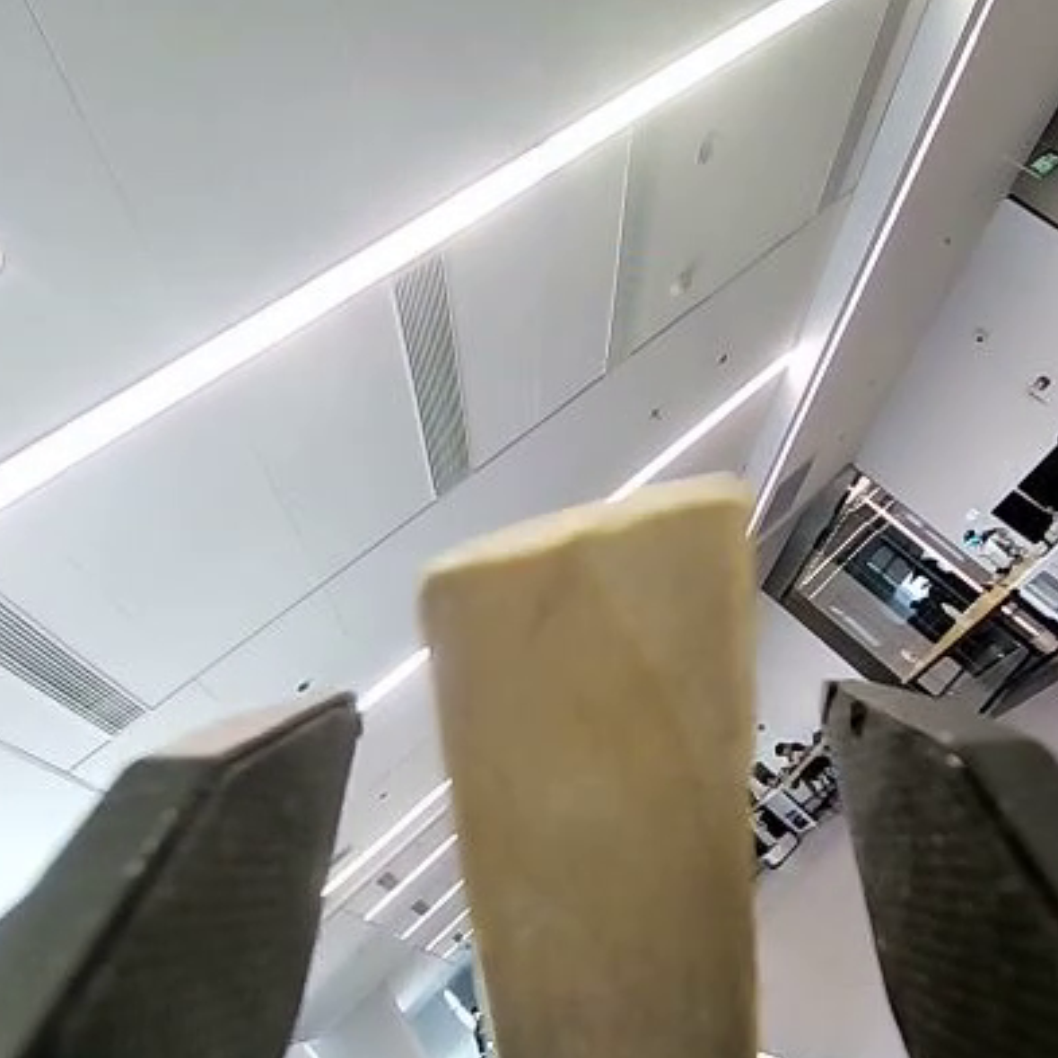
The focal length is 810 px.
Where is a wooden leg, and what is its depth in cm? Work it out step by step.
Position in the image: (588, 631)
Edge pixels: (461, 841), (749, 838)
Size in the image = √((749 - 461)² + (841 - 838)²) = 288 px
Real size ≈ 3.0 cm
Depth = focal length × real size / size in the image = 810 × 3.0 / 288 = 8.4 cm
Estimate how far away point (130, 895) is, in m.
0.063
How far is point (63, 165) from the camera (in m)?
1.490
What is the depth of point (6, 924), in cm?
6.0
